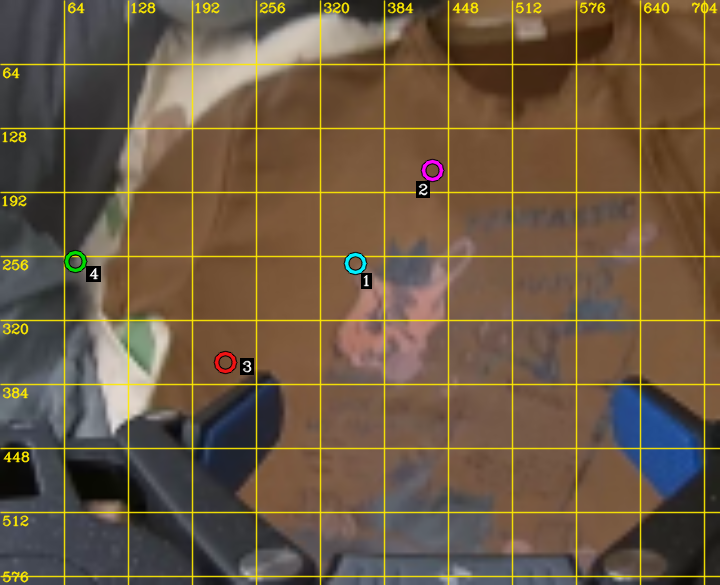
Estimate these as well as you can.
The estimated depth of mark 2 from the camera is 472 mm.
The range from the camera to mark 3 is 481 mm.
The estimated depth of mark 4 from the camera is 712 mm.
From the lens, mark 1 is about 468 mm away.
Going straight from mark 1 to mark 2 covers 94 mm.
